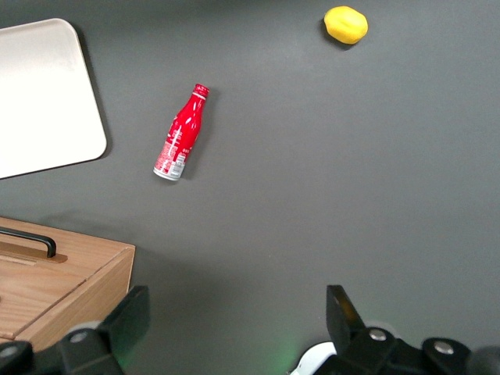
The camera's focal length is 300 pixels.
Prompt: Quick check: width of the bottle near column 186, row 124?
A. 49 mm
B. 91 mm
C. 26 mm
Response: A

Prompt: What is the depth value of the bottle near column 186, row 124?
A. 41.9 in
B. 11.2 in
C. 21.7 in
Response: C

